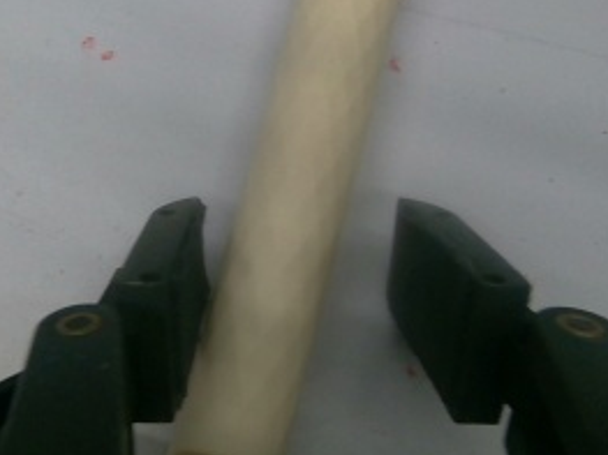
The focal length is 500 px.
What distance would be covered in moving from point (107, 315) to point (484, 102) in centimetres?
10.1

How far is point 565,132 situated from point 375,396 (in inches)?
3.03

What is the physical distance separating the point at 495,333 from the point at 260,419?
1.52 inches

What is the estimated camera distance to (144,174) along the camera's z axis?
113 millimetres

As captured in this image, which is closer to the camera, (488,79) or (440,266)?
(440,266)

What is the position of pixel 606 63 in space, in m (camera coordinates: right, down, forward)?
(0.075, -0.041, 0.131)

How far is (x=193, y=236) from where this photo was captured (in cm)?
8.4

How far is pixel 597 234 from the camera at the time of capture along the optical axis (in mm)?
119

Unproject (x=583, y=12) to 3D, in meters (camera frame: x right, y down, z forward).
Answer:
(0.071, -0.055, 0.135)

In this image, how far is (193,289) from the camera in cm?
8.2

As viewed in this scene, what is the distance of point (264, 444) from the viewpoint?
0.266ft

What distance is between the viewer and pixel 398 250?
0.303 feet

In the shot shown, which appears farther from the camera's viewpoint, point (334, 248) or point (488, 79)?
point (488, 79)

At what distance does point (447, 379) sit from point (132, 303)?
1.87 inches

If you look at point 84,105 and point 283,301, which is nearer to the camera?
point 283,301

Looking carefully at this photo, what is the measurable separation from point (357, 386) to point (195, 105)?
7.4cm

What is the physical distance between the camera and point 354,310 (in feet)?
0.361

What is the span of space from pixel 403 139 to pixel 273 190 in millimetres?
41

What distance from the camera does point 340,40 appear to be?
0.099 m

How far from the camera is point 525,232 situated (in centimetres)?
11.8

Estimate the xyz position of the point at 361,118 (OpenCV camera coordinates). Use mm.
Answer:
(11, -21, 98)
